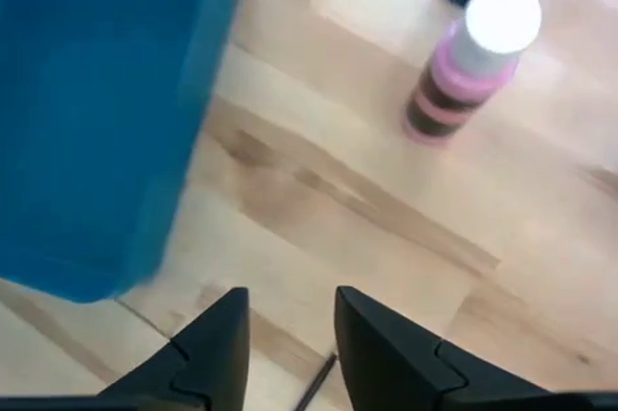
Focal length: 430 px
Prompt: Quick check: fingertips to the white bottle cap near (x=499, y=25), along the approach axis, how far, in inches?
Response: The white bottle cap near (x=499, y=25) is 3.1 in ahead.

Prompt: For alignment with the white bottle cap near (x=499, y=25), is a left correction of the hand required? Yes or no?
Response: no

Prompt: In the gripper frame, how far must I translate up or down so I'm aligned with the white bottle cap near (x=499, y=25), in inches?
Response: In the tool frame, the vertical correction needed to align with the white bottle cap near (x=499, y=25) is 2.9 in up.

